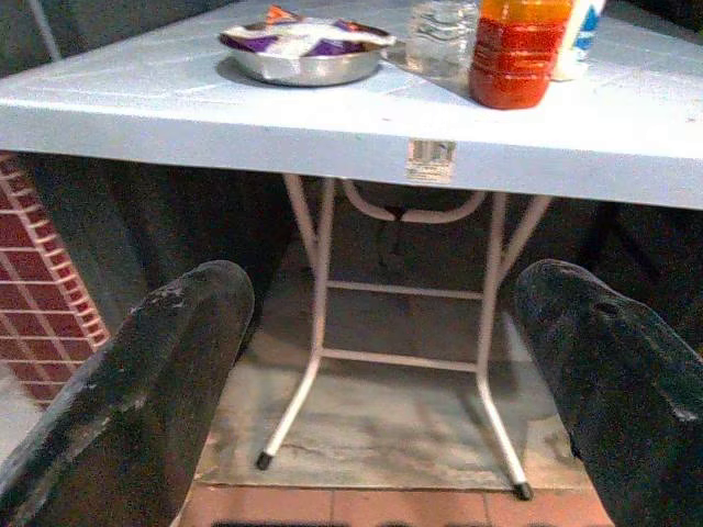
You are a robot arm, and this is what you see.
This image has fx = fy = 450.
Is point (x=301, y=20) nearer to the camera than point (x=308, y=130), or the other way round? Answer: Point (x=308, y=130)
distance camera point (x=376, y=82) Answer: 40.9 centimeters
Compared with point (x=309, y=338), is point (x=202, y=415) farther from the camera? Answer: No
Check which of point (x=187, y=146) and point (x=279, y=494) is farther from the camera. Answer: Point (x=279, y=494)
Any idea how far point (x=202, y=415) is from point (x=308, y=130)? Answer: 27.6 centimeters
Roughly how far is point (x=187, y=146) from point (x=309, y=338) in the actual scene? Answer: 81.1 centimeters
